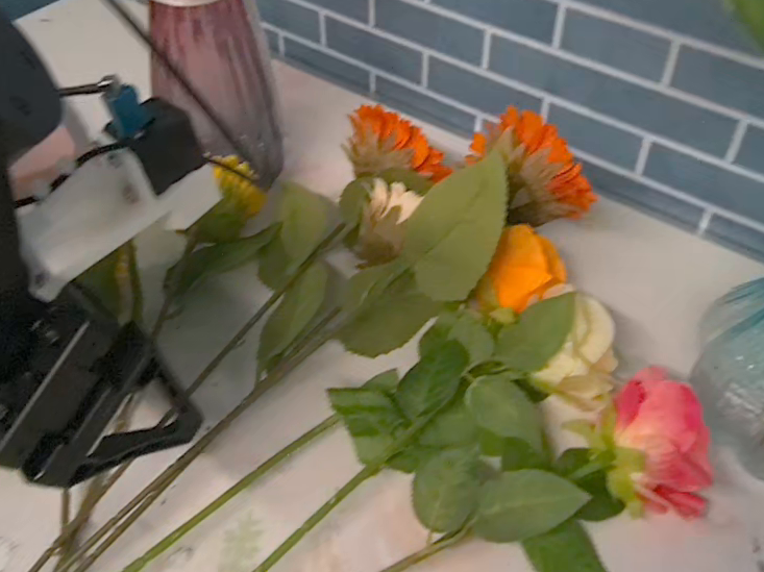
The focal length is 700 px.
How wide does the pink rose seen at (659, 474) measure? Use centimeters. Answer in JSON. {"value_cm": 5.1}
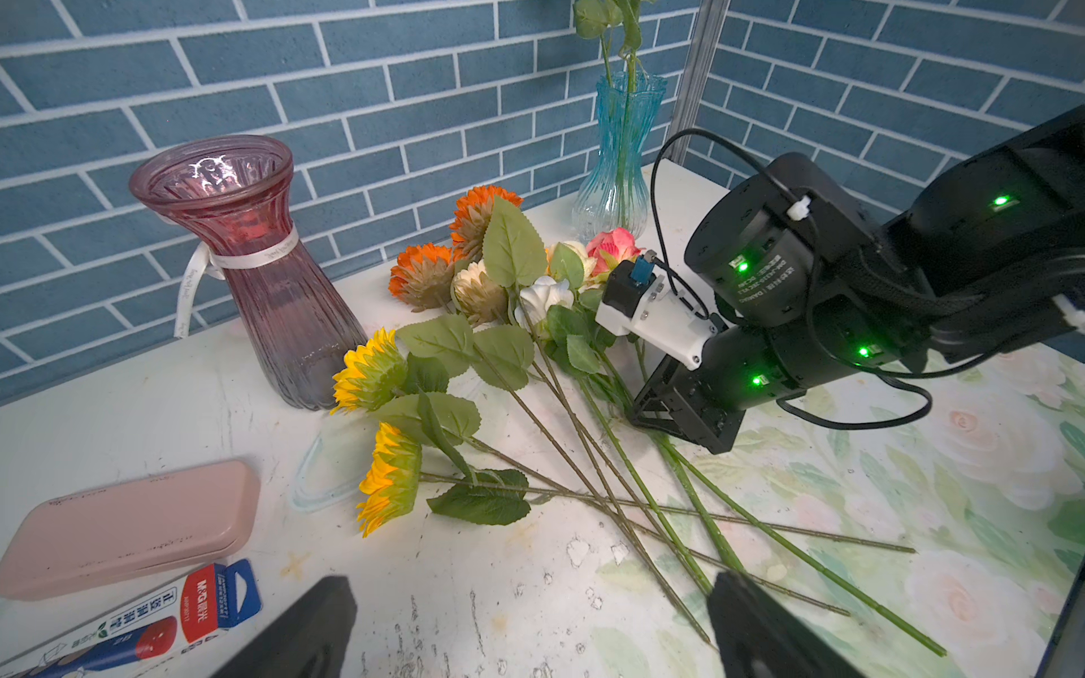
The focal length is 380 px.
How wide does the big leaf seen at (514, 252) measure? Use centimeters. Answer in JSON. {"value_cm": 6.1}
